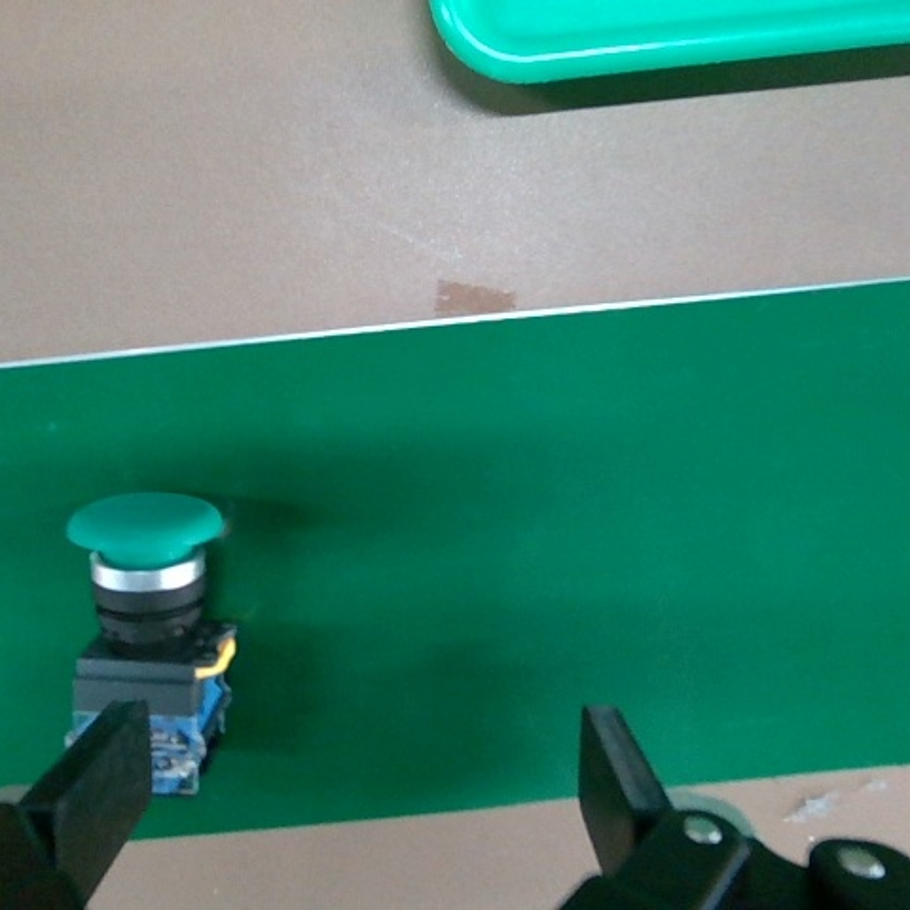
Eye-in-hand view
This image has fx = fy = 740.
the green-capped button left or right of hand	left
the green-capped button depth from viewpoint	195mm
